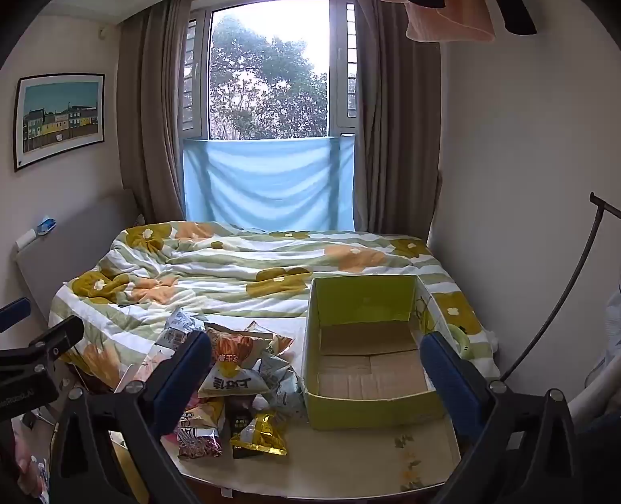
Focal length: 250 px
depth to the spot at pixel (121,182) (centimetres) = 140
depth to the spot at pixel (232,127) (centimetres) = 151
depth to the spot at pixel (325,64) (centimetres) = 132
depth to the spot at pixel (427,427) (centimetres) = 32
